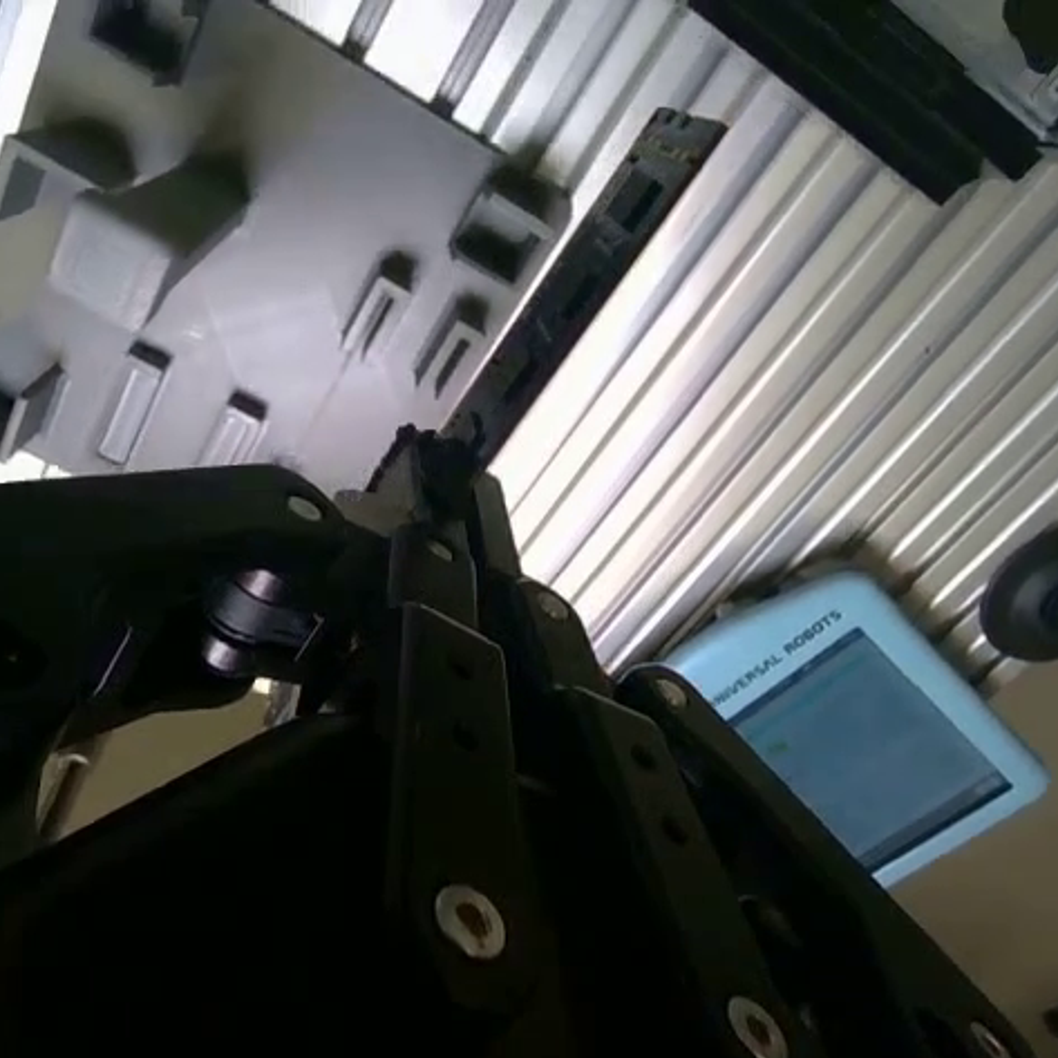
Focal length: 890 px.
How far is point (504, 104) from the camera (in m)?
0.342
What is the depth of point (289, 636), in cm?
10.7
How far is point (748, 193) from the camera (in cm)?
35.8
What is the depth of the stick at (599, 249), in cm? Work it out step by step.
True size ≈ 5.8 cm
Endpoints: (478, 420), (693, 118)
Size in the image = √((693 - 478)² + (420 - 118)²) = 371 px
Depth = focal length · true size / size in the image = 890 · 5.8 / 371 = 13.9 cm
